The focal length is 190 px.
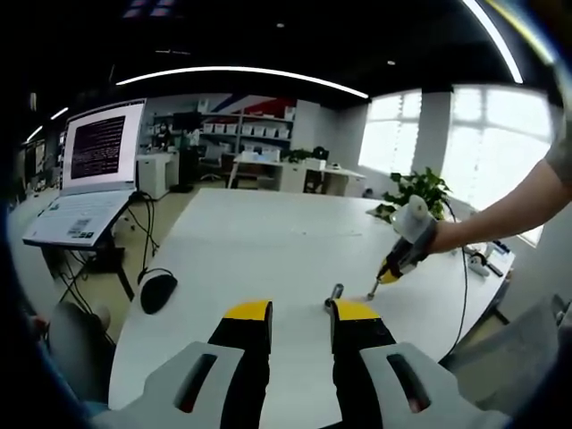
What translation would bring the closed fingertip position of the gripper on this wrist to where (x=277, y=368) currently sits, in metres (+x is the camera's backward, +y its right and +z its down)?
(-0.100, -0.030, 0.184)

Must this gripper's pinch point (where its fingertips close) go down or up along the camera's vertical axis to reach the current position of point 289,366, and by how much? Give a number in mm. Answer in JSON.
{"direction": "down", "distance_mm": 184}

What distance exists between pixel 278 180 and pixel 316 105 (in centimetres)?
348.2

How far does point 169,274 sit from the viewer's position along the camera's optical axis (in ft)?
1.134

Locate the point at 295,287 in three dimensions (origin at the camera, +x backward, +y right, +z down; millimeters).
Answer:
(-424, -7, 162)

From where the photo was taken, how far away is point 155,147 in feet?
11.436

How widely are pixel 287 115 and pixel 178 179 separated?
3582mm

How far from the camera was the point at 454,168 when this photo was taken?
1937 mm

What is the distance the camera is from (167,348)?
7.85 inches

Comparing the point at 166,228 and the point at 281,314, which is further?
the point at 166,228

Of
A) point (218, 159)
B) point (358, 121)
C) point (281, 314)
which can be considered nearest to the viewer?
point (281, 314)

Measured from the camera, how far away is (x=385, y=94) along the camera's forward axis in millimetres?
3311

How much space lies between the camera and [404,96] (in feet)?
9.103

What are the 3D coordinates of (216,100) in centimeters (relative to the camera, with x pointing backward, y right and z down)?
(-454.9, -248.3, -357.7)

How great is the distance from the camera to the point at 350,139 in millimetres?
4808

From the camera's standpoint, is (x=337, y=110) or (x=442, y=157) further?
(x=337, y=110)

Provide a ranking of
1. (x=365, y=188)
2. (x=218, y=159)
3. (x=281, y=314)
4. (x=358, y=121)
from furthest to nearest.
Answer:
(x=218, y=159)
(x=358, y=121)
(x=365, y=188)
(x=281, y=314)

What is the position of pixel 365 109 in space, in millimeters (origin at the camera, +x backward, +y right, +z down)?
(-4056, 1735, -2789)

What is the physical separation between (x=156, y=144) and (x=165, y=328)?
202.67 inches

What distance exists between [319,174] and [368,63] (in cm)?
270.4

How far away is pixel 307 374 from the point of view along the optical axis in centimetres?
22.1

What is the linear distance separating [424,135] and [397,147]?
79.8 cm

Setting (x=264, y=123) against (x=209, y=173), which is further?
(x=264, y=123)

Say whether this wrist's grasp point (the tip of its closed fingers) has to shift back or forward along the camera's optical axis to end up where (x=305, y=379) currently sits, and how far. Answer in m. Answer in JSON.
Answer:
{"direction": "forward", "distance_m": 0.087}

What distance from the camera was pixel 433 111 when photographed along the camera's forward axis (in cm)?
211.9

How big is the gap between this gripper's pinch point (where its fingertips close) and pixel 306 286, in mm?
328

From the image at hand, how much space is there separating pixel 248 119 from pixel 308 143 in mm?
1955
